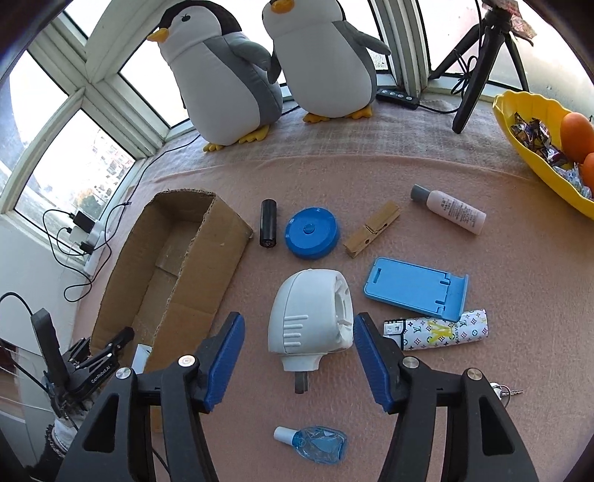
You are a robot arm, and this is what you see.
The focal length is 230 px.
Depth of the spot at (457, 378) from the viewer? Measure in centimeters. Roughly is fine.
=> ~6 centimeters
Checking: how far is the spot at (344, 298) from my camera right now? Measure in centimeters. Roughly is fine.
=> ~15 centimeters
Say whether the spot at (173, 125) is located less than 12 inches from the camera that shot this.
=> no
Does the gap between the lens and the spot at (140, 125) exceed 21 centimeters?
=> yes
